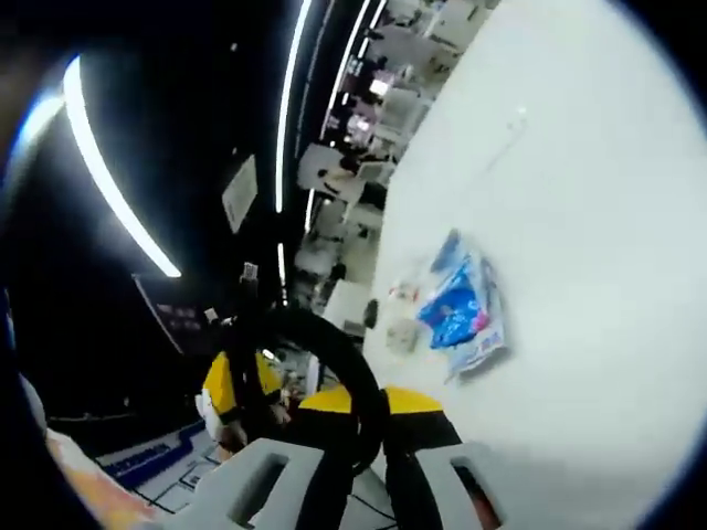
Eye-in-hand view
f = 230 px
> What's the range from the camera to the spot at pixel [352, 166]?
The spot at pixel [352, 166] sits about 2.796 meters away.
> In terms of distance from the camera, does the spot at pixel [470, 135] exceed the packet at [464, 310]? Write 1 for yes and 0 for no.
1
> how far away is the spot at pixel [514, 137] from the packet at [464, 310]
About 0.279 meters, straight-line.
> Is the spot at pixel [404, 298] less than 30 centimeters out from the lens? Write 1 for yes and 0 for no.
0
